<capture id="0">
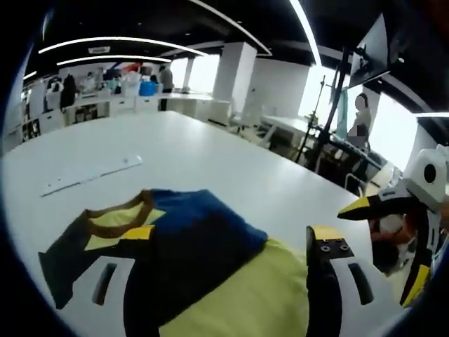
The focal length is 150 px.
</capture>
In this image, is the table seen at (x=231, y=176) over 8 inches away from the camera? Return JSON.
{"result": true}

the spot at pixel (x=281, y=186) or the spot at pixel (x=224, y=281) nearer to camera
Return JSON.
{"result": "spot at pixel (x=224, y=281)"}

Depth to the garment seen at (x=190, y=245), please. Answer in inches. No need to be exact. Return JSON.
{"result_in": 7}

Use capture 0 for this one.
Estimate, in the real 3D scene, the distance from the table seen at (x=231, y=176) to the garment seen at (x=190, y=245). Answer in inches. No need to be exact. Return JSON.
{"result_in": 8}

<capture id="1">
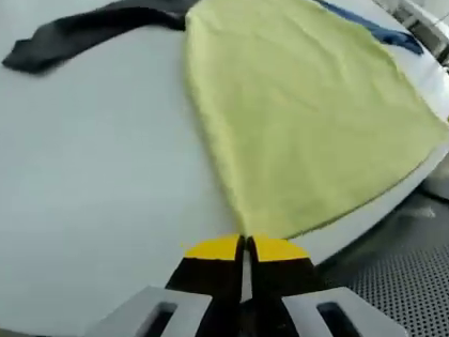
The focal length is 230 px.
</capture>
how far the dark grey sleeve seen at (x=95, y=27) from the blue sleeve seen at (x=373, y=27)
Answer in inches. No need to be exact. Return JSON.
{"result_in": 21}

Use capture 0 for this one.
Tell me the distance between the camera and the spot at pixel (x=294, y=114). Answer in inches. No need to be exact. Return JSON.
{"result_in": 158}

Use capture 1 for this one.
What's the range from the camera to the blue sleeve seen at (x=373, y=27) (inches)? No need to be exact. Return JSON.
{"result_in": 14}

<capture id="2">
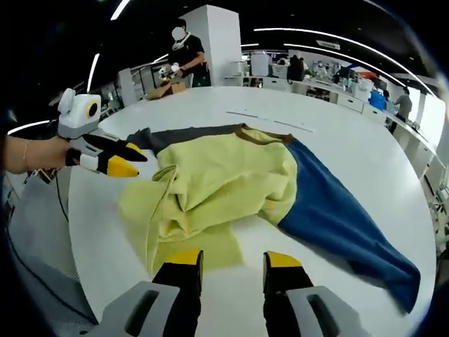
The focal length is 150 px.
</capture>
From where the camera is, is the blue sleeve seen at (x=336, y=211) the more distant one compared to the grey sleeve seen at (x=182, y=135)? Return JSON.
{"result": false}

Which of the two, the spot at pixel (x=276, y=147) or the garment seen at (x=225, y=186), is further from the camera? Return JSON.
{"result": "spot at pixel (x=276, y=147)"}

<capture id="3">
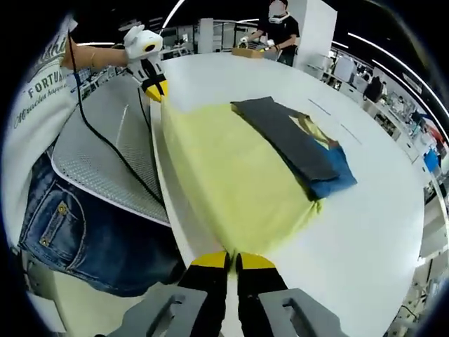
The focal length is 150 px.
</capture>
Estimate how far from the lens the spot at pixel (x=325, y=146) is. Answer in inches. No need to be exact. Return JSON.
{"result_in": 11}

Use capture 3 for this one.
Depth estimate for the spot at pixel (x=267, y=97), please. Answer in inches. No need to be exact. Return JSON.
{"result_in": 16}

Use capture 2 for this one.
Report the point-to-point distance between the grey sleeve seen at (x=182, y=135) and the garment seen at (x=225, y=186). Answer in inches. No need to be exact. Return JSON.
{"result_in": 9}

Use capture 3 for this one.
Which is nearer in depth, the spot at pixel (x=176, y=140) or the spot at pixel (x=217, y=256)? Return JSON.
{"result": "spot at pixel (x=217, y=256)"}

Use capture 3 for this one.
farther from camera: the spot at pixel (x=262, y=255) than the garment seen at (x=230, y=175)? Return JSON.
{"result": false}

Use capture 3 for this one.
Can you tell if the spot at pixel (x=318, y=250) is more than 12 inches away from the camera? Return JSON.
{"result": false}

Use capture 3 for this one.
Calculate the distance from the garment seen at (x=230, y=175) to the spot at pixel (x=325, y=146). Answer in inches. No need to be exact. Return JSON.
{"result_in": 9}

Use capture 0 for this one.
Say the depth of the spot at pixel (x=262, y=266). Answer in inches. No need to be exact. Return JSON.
{"result_in": 6}

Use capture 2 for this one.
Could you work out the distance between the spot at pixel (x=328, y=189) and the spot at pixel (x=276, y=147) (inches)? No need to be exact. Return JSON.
{"result_in": 5}

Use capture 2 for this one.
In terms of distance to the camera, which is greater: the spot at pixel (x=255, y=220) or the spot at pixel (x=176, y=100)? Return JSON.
{"result": "spot at pixel (x=176, y=100)"}

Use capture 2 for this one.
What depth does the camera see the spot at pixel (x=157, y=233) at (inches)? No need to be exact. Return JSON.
{"result_in": 6}

